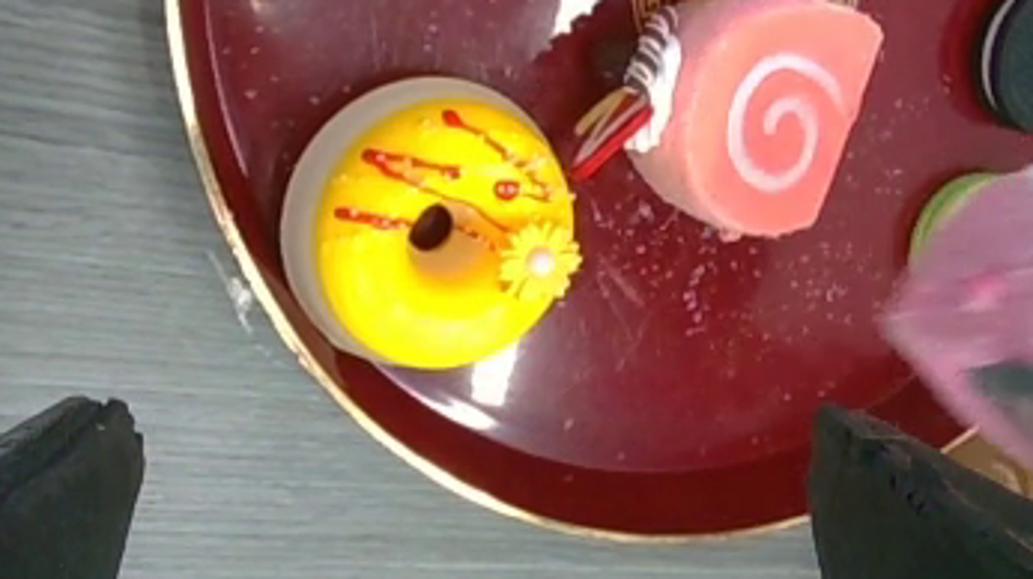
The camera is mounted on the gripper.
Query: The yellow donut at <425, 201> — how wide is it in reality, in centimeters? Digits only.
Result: 6.6
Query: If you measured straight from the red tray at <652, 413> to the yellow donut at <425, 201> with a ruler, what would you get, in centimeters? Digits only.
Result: 11.0
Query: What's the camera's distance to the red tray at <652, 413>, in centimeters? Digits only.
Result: 33.1
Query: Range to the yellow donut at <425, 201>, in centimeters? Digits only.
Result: 25.7
